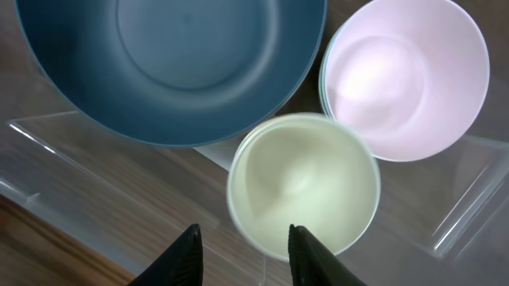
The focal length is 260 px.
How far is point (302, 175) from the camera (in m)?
0.215
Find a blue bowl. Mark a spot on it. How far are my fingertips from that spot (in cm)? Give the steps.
Where the fingertips would meet: at (251, 236), depth ≈ 9.5 cm
Blue bowl: at (177, 70), depth ≈ 22.1 cm
Ahead = object depth - fingertip depth = 22.1 - 9.5 = 12.6 cm
Right of the fingertips ≈ -6.4 cm
Down from the fingertips ≈ -9.7 cm
Distance = √(ahead² + right² + down²) = √(12.6² + (-6.4)² + (-9.7)²) = 17.1 cm
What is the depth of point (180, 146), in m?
0.182
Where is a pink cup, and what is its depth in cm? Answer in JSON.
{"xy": [406, 79], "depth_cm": 22.4}
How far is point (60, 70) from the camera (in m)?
0.174
